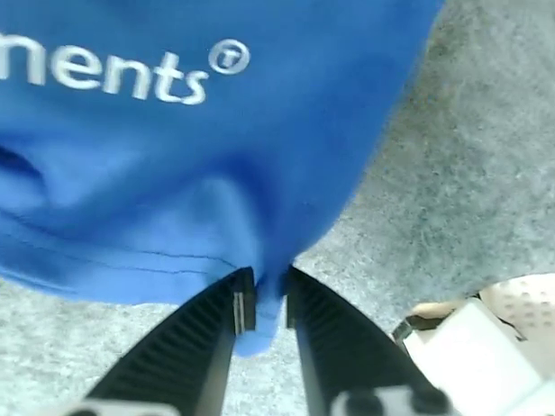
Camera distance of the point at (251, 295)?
120 millimetres
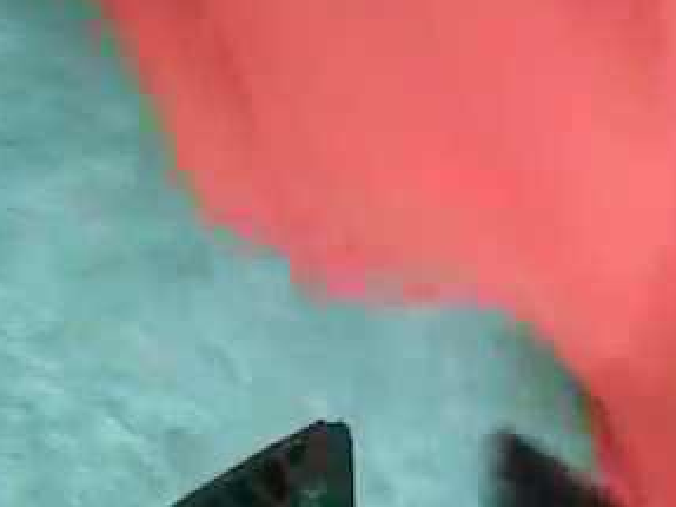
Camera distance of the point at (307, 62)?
156 millimetres
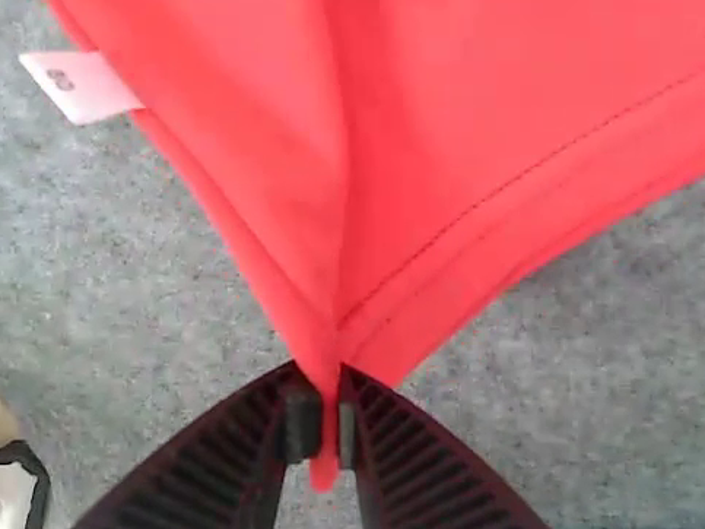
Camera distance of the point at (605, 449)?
203 millimetres
